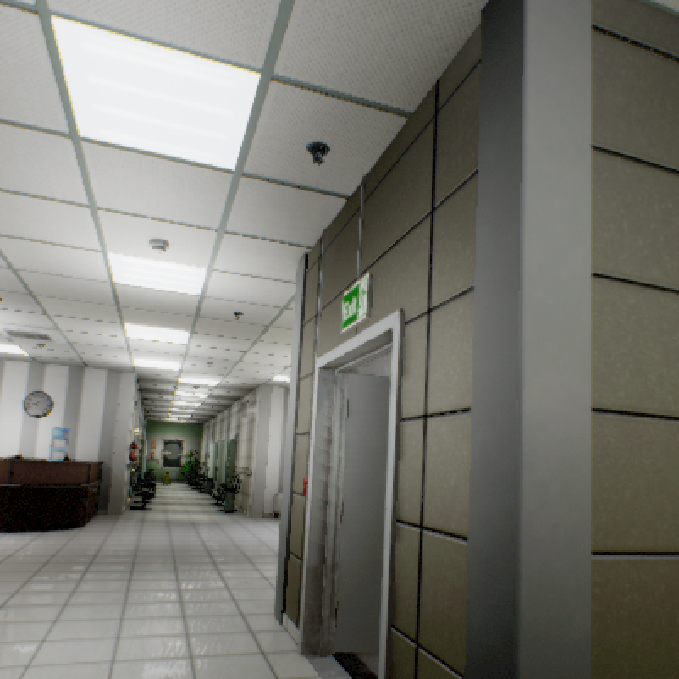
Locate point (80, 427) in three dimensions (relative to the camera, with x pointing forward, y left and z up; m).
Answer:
(12.15, 5.87, -2.05)

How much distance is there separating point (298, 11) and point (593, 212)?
59.7 inches

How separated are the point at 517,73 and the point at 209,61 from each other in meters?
1.54

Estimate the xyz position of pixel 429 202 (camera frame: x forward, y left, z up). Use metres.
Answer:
(2.76, -0.44, 0.65)

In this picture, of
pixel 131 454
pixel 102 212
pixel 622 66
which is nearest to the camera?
pixel 622 66

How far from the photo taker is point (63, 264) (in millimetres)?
5804

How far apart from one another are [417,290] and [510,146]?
0.84 m

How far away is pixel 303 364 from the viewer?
4.77 metres

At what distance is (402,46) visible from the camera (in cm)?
267

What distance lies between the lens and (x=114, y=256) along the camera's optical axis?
18.0ft

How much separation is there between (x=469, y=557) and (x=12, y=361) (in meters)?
12.7

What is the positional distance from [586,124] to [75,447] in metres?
12.5

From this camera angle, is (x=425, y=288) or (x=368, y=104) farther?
(x=368, y=104)

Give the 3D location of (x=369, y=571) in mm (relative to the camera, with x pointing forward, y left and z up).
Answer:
(3892, -231, -1756)

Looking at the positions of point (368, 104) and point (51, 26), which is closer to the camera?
point (51, 26)

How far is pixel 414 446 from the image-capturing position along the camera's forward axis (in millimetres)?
2533

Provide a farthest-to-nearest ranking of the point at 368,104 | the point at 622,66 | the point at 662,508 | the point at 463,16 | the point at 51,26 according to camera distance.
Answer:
the point at 368,104 > the point at 51,26 > the point at 463,16 > the point at 622,66 > the point at 662,508

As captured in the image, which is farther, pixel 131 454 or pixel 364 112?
pixel 131 454

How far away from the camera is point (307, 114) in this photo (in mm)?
3181

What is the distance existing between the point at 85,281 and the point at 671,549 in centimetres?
619

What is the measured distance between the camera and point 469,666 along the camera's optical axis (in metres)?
1.81

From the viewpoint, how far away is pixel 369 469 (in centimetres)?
407

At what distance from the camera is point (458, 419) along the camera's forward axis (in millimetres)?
2194
